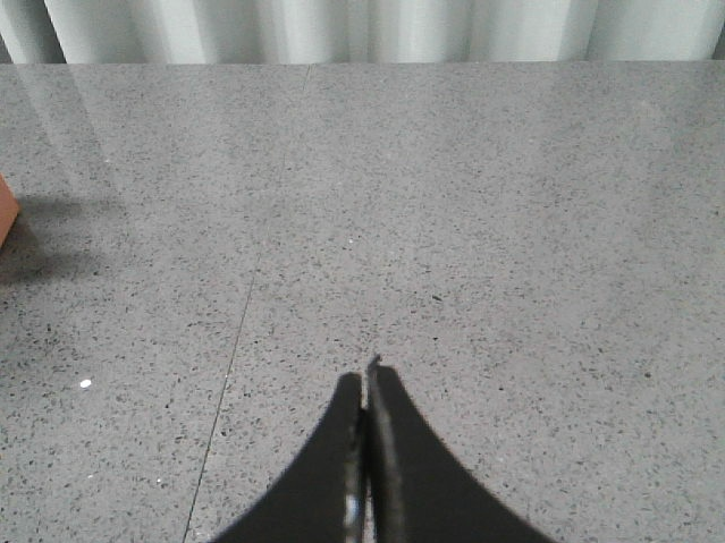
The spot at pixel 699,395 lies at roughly 31 centimeters from the camera.
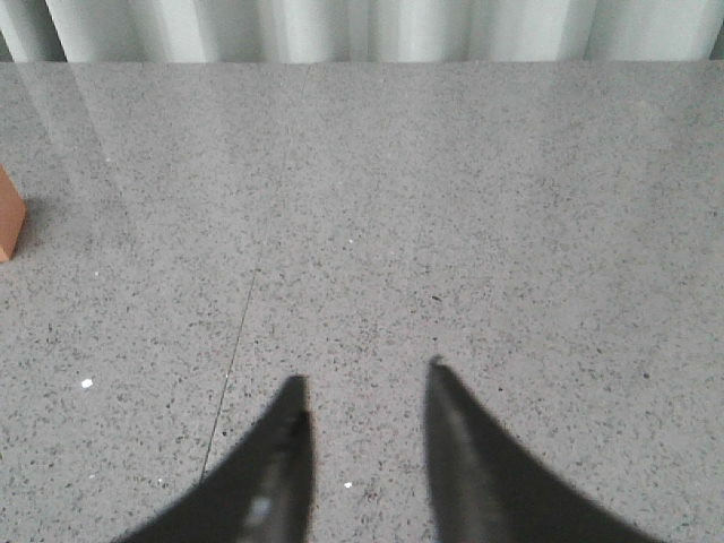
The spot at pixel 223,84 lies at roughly 59 centimeters from the camera.
